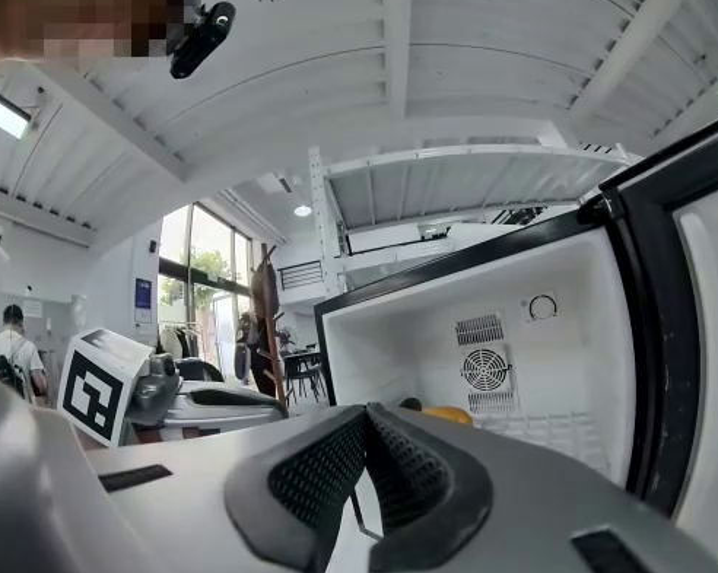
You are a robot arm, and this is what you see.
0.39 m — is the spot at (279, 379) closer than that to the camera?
no
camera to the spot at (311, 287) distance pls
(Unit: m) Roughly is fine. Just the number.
6.9
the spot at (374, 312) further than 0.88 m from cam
no
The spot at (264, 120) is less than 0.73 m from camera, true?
no
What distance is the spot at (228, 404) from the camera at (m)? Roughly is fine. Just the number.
0.2
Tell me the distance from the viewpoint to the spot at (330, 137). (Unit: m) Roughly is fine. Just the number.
1.5
